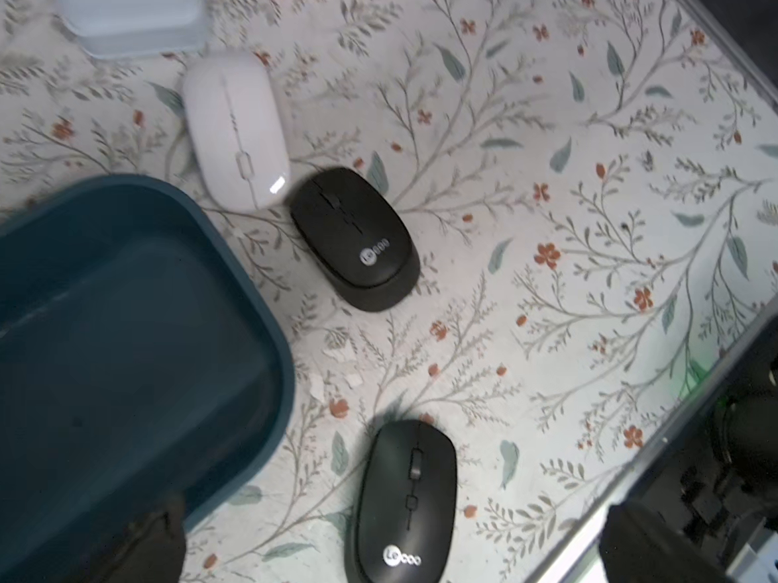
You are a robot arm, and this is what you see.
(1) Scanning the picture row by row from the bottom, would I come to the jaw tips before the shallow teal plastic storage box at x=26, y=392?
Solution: yes
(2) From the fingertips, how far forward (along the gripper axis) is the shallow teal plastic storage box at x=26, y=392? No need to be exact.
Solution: approximately 14 centimeters
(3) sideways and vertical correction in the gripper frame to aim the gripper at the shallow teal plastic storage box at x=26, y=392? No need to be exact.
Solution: 21 centimeters left, 8 centimeters down
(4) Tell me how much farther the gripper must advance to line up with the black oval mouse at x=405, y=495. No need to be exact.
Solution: approximately 11 centimeters
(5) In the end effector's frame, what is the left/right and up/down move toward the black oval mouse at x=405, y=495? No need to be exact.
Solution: 1 centimeter right, 13 centimeters down
